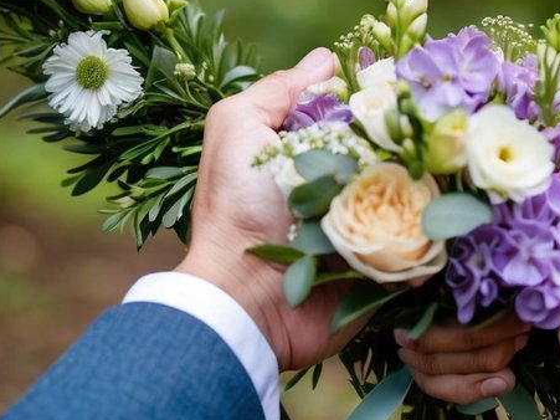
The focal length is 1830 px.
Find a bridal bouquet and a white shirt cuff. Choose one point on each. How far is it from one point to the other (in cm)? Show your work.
Bridal bouquet: pixel (452, 244), depth: about 95.4 cm
White shirt cuff: pixel (222, 324), depth: about 92.2 cm
Difference across the image: about 12.1 cm
Depth difference = 95.4 - 92.2 = 3.2 cm
Distance = sqrt(difference across the image^2 + depth difference^2) = sqrt(12.1^2 + 3.2^2) = 12.5 cm
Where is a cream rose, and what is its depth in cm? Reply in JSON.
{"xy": [385, 225], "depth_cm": 91.0}
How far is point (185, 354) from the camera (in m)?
0.901
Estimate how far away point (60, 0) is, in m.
1.112
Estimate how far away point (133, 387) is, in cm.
87.8
